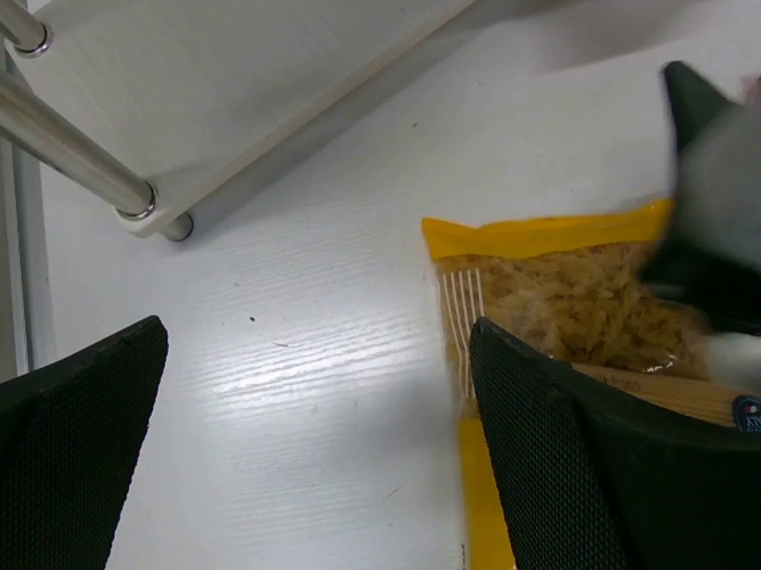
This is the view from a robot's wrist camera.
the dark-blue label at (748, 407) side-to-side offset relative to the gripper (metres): 0.242 to the right
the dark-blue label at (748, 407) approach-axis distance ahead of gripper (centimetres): 4.6
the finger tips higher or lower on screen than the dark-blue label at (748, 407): higher
